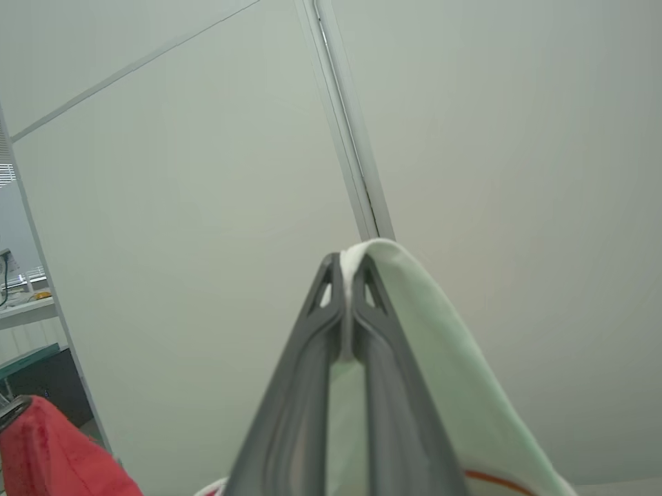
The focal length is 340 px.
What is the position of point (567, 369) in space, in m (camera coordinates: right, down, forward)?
(0.441, 0.228, 0.598)

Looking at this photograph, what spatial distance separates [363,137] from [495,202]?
0.920 feet

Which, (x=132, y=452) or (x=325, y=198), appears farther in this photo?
(x=132, y=452)

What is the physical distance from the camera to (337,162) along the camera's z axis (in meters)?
0.687

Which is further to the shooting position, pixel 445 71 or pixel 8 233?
pixel 8 233

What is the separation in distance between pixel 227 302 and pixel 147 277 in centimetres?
24.9

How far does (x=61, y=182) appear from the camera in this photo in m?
0.968

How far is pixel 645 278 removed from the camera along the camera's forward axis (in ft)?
1.731

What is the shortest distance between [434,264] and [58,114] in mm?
1061

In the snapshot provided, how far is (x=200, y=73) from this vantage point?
75.9cm

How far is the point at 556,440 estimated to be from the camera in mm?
626

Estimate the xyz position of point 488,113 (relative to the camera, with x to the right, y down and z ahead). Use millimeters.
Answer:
(279, -239, 576)

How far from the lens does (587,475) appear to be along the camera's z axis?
2.012ft

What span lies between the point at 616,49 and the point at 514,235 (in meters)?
0.335

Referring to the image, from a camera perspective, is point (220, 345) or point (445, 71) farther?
point (220, 345)

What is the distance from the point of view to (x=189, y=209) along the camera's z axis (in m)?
0.834

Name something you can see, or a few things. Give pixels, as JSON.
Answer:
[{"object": "white sleeve", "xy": [436, 358]}]

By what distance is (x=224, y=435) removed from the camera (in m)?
0.919
